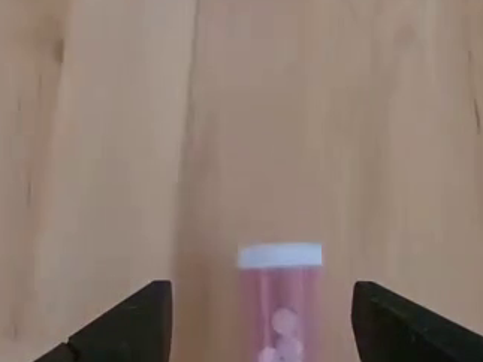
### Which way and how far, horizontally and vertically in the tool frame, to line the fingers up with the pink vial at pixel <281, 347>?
Move 8 mm right and 42 mm down.

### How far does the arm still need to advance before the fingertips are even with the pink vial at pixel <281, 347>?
That'd be 40 mm.

